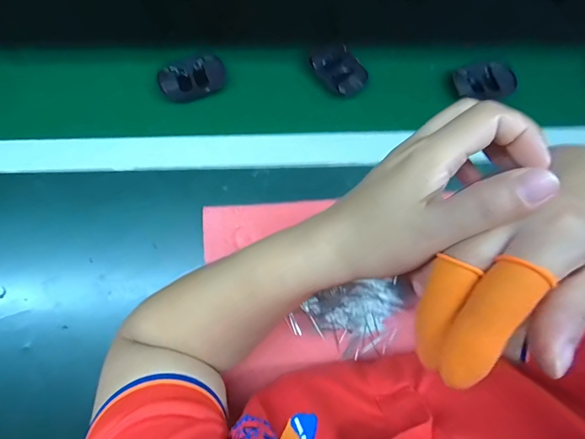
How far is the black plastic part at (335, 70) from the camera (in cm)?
48.2
